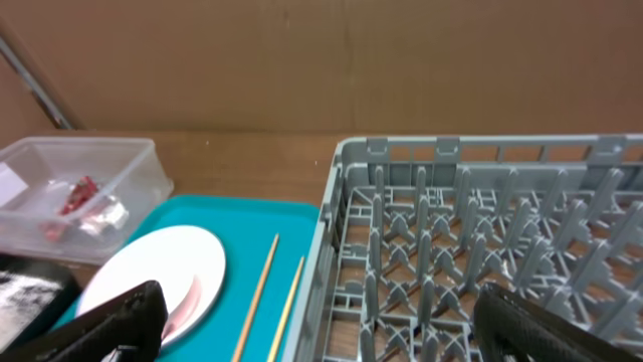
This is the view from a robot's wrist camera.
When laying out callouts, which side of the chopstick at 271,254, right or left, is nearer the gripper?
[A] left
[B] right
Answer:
B
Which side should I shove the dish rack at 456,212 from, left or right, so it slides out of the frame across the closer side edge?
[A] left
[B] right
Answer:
A
